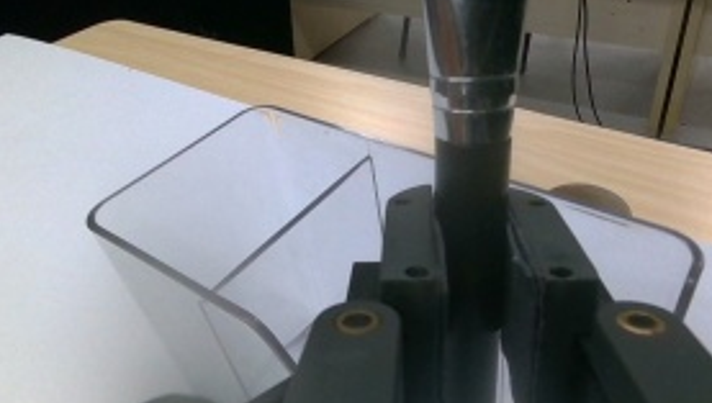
the surface at (206, 224) distance from viewpoint ... 165 mm
the upright brush located at (471, 124) z distance from camera ... 79 mm
sensor-to-surface at (456, 103) distance ... 78 mm
depth at the surface at (664, 299) ... 110 mm
sensor-to-surface at (222, 355) distance ... 135 mm
the surface at (222, 355) to the upright brush located at (471, 124) straight line ... 88 mm
the surface at (250, 186) z distance from camera ... 172 mm
estimated depth of the surface at (68, 196) ... 330 mm
